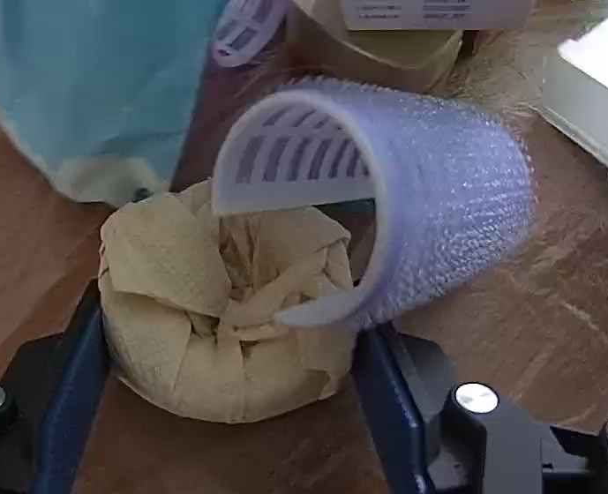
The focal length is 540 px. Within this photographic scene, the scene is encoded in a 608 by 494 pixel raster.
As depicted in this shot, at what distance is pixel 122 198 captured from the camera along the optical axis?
0.125m

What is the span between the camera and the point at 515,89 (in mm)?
167

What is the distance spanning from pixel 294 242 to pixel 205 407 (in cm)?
3.7

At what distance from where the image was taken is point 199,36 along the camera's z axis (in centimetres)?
9.6

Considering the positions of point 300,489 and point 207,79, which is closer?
point 300,489

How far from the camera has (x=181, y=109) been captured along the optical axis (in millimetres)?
107

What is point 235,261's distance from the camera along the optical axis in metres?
0.110

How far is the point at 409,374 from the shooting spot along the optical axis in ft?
0.288

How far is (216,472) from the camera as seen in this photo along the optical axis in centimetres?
11.5

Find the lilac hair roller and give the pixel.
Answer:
(401,200)

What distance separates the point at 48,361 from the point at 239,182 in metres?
0.045

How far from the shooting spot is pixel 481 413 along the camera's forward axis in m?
0.077

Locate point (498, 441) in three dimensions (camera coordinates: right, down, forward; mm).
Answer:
(28, 28, 71)

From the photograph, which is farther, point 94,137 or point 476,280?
point 476,280

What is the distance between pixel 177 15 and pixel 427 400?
0.081 m

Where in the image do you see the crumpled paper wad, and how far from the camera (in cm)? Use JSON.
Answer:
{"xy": [224, 319], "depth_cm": 10.0}

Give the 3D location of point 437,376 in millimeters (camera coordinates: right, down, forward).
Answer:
(23, 22, 88)

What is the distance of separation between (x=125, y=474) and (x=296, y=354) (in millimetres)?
51
